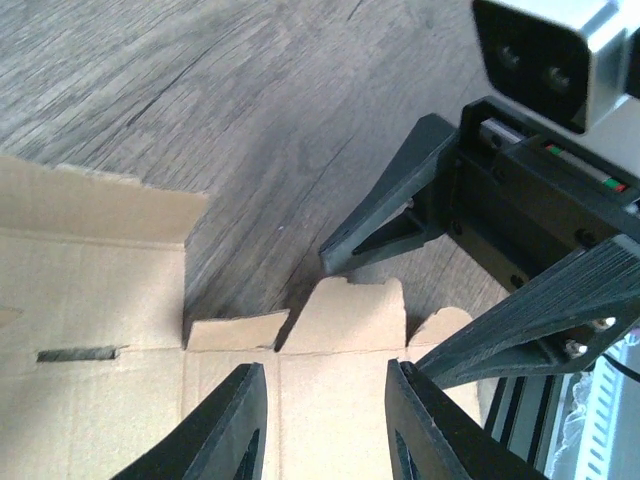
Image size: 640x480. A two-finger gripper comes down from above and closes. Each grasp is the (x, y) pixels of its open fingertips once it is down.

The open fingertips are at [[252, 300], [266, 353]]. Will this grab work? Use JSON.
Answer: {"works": true}

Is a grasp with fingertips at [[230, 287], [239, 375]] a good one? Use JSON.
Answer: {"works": true}

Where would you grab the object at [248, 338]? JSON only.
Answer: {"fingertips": [[231, 297], [238, 364]]}

